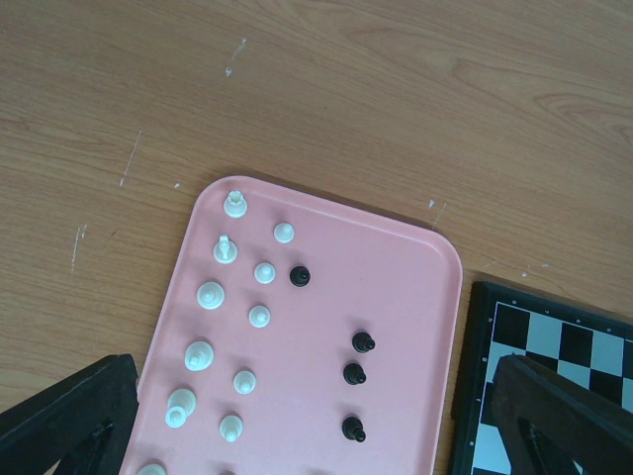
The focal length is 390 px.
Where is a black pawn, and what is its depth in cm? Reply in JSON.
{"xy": [352, 426], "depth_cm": 28.2}
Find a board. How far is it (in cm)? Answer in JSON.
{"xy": [584, 345], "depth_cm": 32.5}
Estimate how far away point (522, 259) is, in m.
0.346
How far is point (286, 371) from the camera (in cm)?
28.6
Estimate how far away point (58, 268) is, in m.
0.270
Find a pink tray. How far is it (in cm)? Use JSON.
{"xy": [386, 279], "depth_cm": 31.4}
